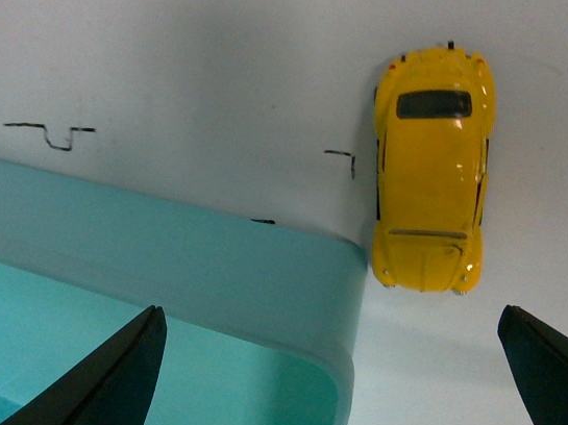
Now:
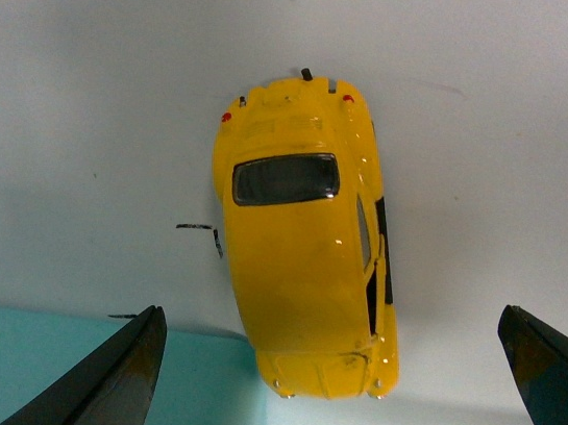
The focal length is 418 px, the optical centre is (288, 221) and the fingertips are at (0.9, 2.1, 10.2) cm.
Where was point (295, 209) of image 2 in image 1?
[439, 123]
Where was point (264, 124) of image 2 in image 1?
[422, 71]
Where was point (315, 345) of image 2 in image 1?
[435, 223]
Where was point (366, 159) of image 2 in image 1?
[486, 105]
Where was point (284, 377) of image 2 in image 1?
[394, 264]
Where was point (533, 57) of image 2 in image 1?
out of view
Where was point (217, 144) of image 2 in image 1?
[383, 84]
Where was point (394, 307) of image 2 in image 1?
[480, 231]
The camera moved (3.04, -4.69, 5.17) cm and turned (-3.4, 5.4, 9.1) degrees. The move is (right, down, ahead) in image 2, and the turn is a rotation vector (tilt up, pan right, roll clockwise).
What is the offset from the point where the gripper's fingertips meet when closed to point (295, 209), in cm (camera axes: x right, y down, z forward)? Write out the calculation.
Match in image 1: (439, 123)
Lens distortion: small
Corrected for the turn = (439, 123) rotated by (3.4, -5.4, -9.1) degrees = (379, 80)
Parallax in y = 80 - 209 = -129 px
Pixels from centre = 80 - 221 = -141 px
Depth = (focal length × move down - pixels from centre × move ahead) / parallax = (418 × (-4.69) - (-141) × 5.17) / (-129) = (-1960.42 - (-728.97)) / (-129) = -1231.45 / (-129) = 9.5 cm
Right of the camera = (x - centre x) × depth / focal length = (295 - 288) × 9.5 / 418 = 0.2 cm
Down from the camera = (y - centre y) × depth / focal length = (209 - 221) × 9.5 / 418 = -0.3 cm
From the fingertips = (right, down, depth) - fingertips = (0.2, -0.3, 9.5) - (0.9, 2.1, 10.2) = (-0.7, -2.4, -0.7) cm
Is that point where the fingertips would close? no
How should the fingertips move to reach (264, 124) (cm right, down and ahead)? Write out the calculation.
Match in image 1: (422, 71)
Lens distortion: small
Corrected for the turn = (422, 71) rotated by (3.4, -5.4, -9.1) degrees = (355, 30)
Parallax in y = 30 - 124 = -94 px
Pixels from centre = 30 - 221 = -191 px
Depth = (focal length × move down - pixels from centre × move ahead) / parallax = (418 × (-4.69) - (-191) × 5.17) / (-94) = (-1960.42 - (-987.47)) / (-94) = -972.95 / (-94) = 10.4 cm
Right of the camera = (x - centre x) × depth / focal length = (264 - 288) × 10.4 / 418 = -0.6 cm
Down from the camera = (y - centre y) × depth / focal length = (124 - 221) × 10.4 / 418 = -2.4 cm
From the fingertips = (right, down, depth) - fingertips = (-0.6, -2.4, 10.4) - (0.9, 2.1, 10.2) = (-1.5, -4.5, 0.2) cm
Is that point where the fingertips would close? no
